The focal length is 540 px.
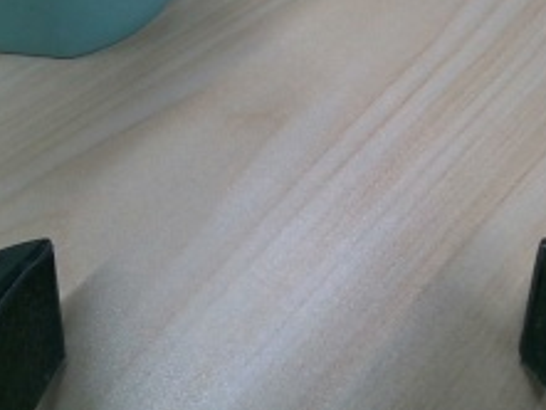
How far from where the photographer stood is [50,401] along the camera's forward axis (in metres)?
0.095

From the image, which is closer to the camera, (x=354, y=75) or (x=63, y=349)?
(x=63, y=349)

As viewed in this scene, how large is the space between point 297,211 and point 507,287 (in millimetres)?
46

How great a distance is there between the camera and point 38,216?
11.4 cm

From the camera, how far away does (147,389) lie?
0.097 m

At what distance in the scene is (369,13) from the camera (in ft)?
0.492

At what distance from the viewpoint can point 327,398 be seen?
3.88 inches

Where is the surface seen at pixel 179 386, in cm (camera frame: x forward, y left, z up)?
(9.8, 1.8, -3.4)

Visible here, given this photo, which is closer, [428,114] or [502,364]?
[502,364]

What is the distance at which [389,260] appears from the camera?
11.3 cm

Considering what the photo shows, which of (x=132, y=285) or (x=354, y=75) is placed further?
(x=354, y=75)

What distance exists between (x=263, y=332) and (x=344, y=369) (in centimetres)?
1.7

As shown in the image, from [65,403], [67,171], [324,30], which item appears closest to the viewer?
[65,403]

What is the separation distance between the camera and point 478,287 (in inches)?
4.38

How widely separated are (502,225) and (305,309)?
0.156 ft

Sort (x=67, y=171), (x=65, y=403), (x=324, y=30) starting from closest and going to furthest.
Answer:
(x=65, y=403)
(x=67, y=171)
(x=324, y=30)

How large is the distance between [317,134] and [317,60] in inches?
0.93

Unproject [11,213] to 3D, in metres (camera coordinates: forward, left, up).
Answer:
(0.114, 0.057, -0.002)

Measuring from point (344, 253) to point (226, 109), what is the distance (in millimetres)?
46

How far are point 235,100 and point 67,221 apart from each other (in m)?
0.050

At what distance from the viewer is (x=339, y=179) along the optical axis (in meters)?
0.123

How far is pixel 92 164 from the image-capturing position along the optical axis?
121 millimetres

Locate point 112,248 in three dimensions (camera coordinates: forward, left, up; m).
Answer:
(0.111, 0.034, -0.009)
